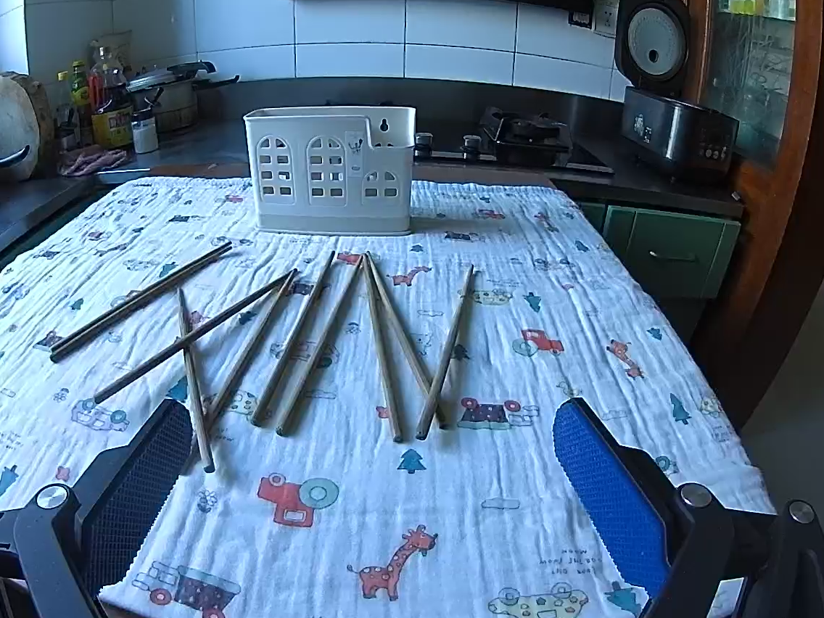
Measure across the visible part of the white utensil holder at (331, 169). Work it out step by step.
Physical span ≈ 18.8 cm
Edge pixels: (250, 170), (411, 170)
Span in pixels = 411 − 250 = 161 px
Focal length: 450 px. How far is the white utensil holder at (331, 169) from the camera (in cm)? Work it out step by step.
Depth = focal length × physical span / span in pixels = 450 × 18.8 / 161 = 52.5 cm
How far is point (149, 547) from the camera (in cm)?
19.1
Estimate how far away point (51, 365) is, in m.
0.31
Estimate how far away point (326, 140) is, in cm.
47.2
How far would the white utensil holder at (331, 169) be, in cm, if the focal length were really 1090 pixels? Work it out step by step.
Depth = focal length × physical span / span in pixels = 1090 × 18.8 / 161 = 127.3 cm
